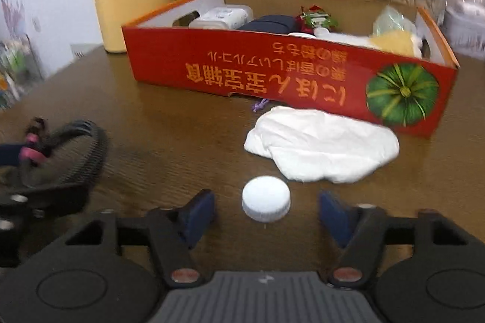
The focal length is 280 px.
The white crumpled cloth at column 321, row 142 would end up on which side, right or left, if the picture were turned through 180°?
a) right b) left
b) left

Which of the white bottle cap at column 266, row 199 or the white crumpled cloth at column 321, row 142 would a compact lightbox less easily hold for photographing?
a) the white crumpled cloth b) the white bottle cap
a) the white crumpled cloth

Assuming grippers parked at each side edge of the image and the closer one picks things up, will the left gripper pick up the white crumpled cloth at column 321, row 142?
a) no b) yes
a) no

